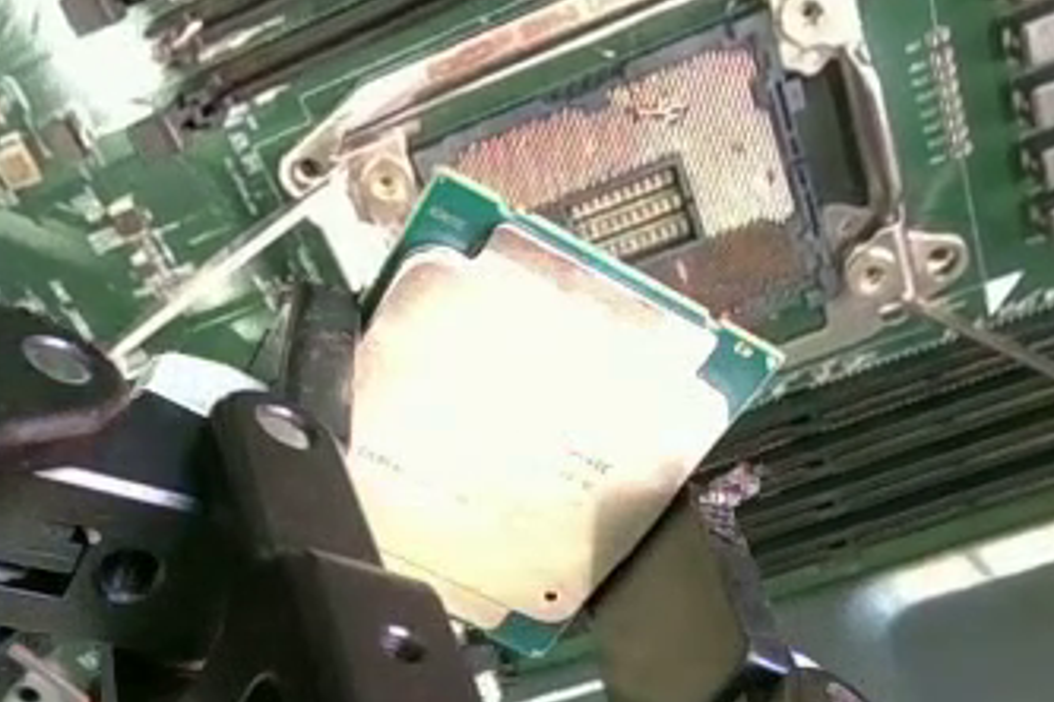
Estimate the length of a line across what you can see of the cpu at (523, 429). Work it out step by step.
Physical size ≈ 4.3 cm
Edge pixels: (354, 336), (664, 508)
Size in pixels = √((664 − 354)² + (508 − 336)²) = 355 px
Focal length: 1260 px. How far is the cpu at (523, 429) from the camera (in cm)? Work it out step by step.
Depth = focal length × physical size / size in pixels = 1260 × 4.3 / 355 = 15.3 cm
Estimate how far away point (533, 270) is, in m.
0.14
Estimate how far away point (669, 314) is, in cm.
13.9
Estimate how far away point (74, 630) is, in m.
0.10
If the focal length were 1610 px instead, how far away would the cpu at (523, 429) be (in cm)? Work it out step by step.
Depth = focal length × physical size / size in pixels = 1610 × 4.3 / 355 = 19.5 cm
